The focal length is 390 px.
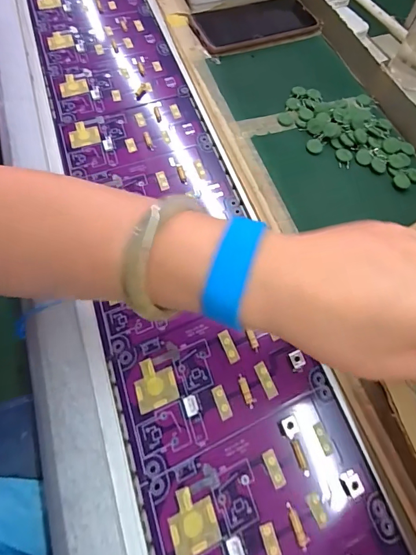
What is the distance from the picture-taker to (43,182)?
0.236 meters

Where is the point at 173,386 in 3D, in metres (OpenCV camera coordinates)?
(-0.021, 0.071, 0.329)

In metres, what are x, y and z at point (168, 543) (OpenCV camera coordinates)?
(-0.019, 0.151, 0.303)

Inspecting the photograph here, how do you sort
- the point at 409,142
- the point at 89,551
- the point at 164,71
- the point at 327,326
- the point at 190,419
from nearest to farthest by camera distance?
the point at 327,326, the point at 89,551, the point at 190,419, the point at 409,142, the point at 164,71

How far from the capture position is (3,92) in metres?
0.422

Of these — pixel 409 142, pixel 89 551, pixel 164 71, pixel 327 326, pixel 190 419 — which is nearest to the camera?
pixel 327 326

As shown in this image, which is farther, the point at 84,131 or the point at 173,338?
the point at 84,131

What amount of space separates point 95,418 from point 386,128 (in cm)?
37.2

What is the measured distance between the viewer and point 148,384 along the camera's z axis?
329 mm

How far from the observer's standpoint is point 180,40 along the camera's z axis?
0.446 meters

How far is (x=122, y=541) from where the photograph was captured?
0.958ft

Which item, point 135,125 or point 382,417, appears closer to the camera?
point 382,417

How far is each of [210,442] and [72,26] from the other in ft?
1.621

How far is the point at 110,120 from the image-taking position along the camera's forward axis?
409 mm

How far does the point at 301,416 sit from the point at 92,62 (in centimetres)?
43.0

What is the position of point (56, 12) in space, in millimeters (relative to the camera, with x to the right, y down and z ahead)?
(-208, -360, 479)

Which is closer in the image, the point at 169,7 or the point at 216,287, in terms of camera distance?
the point at 216,287

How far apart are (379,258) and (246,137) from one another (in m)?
0.248

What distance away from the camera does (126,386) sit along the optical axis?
13.00 inches

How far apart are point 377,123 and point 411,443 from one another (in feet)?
0.974

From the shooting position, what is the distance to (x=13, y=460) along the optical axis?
1.495ft

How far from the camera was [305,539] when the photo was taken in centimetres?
29.8

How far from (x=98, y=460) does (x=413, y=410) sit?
0.680ft
